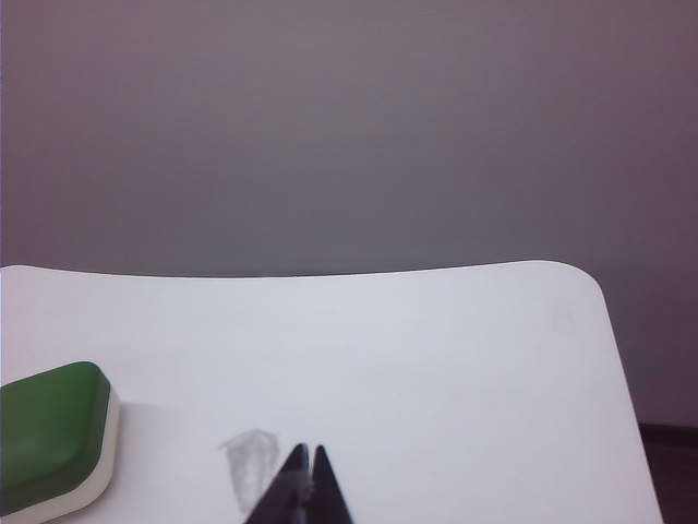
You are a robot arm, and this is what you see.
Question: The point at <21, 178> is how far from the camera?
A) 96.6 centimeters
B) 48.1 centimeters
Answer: A

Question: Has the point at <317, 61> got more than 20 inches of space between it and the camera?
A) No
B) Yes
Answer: B

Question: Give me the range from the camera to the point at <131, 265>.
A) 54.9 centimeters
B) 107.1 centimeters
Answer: B

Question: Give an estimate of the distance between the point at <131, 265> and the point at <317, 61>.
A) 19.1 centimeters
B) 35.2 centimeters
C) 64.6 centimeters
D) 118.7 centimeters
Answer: C

